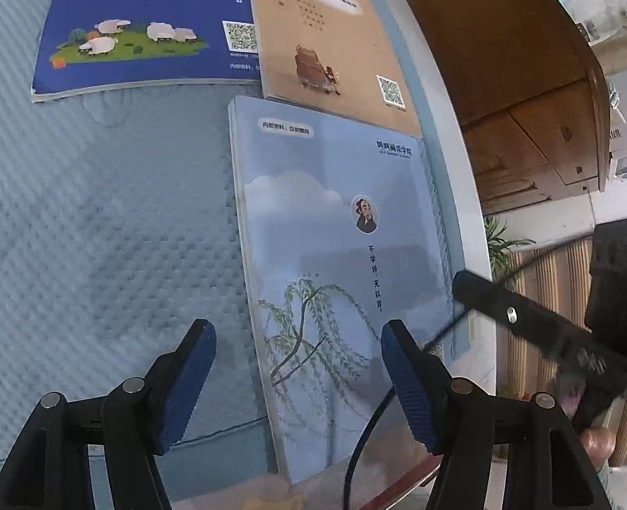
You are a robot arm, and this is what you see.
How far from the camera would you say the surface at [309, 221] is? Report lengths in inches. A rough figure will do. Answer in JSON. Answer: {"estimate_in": 7}
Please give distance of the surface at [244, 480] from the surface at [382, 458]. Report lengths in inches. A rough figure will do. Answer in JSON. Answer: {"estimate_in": 4}
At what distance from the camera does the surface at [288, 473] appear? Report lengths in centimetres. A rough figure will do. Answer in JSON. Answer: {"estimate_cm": 15}
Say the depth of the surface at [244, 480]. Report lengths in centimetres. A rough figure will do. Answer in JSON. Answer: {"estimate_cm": 13}
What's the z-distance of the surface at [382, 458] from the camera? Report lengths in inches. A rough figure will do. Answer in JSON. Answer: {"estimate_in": 8}
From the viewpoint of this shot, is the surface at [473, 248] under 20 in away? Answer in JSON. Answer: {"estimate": true}
